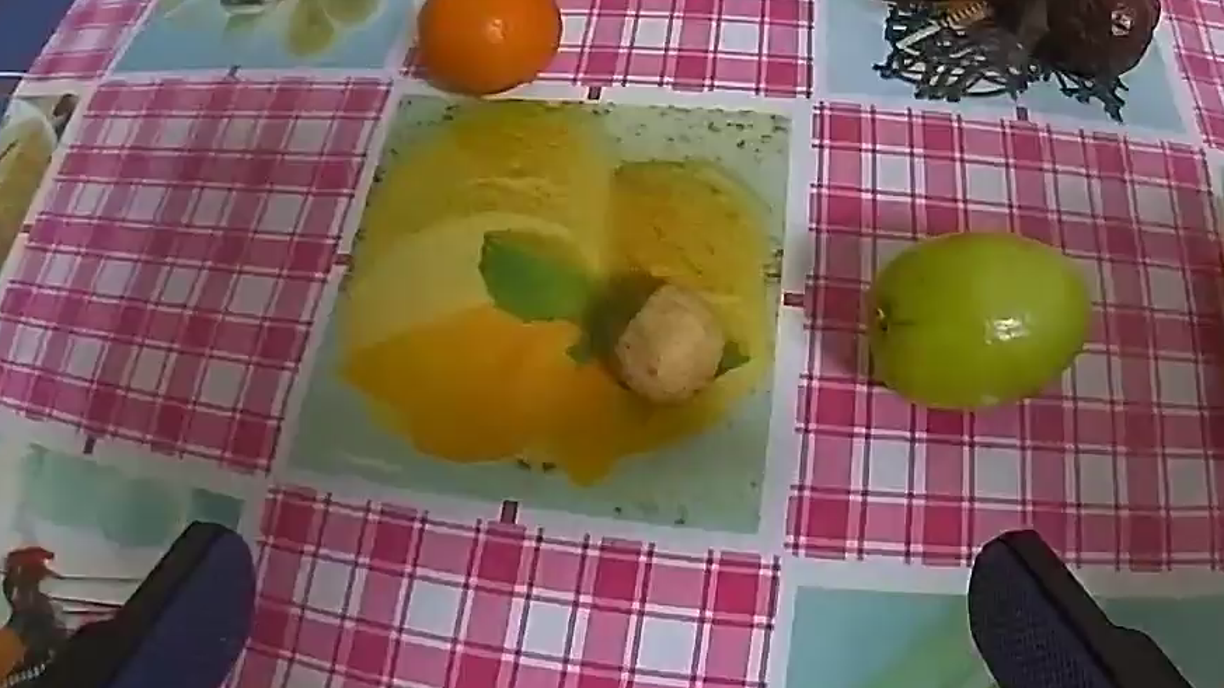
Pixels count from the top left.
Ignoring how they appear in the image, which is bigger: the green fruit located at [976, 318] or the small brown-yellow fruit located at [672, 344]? the green fruit
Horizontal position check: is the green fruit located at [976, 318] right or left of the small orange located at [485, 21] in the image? right
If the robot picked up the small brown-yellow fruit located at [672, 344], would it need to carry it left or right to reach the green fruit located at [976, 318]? right
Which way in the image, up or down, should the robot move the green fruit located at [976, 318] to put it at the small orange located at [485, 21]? up
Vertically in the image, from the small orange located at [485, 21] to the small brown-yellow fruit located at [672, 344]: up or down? down
